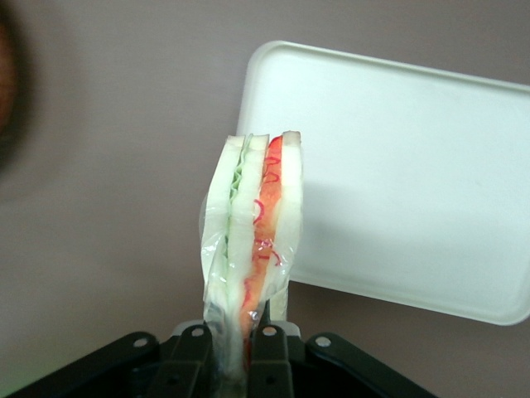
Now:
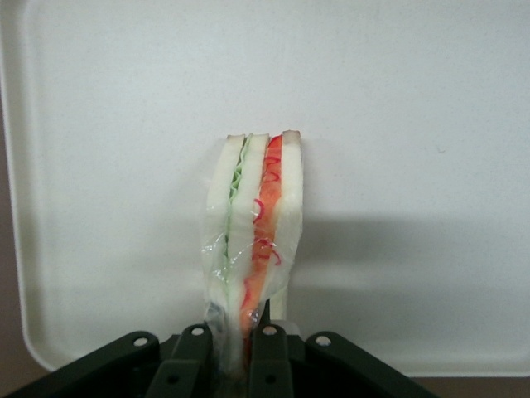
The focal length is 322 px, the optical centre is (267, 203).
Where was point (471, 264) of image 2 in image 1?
[485, 254]
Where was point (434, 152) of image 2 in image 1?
[478, 185]
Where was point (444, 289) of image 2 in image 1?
[465, 266]
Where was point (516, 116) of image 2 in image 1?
out of view
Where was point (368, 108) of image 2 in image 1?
[445, 152]
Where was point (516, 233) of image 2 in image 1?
[517, 242]
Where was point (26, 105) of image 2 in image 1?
[252, 115]
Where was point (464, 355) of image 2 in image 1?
[468, 307]
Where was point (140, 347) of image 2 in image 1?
on the gripper
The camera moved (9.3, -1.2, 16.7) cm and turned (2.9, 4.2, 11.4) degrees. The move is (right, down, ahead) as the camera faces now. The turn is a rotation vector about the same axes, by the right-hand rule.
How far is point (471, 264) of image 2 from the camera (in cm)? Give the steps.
Match in image 1: (485, 254)
Lens distortion: small
Without the rotation = (485, 254) rotated by (-2.9, -4.2, -11.4) degrees = (460, 228)
Disparity in y = 228 - 264 = -36 px
Pixels from centre = 228 - 203 = 25 px
Depth = (focal length * move down - pixels from centre * move ahead) / disparity = (322 * (-1.2) - 25 * 16.7) / (-36) = (-386.4 - 417.5) / (-36) = -803.9 / (-36) = 22.3 cm
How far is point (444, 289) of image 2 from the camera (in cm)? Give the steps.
Match in image 1: (465, 266)
Lens distortion: small
Without the rotation = (465, 266) rotated by (-2.9, -4.2, -11.4) degrees = (445, 243)
Disparity in y = 243 - 289 = -46 px
Pixels from centre = 243 - 203 = 40 px
Depth = (focal length * move down - pixels from centre * move ahead) / disparity = (322 * (-1.2) - 40 * 16.7) / (-46) = (-386.4 - 668) / (-46) = -1054.4 / (-46) = 22.9 cm
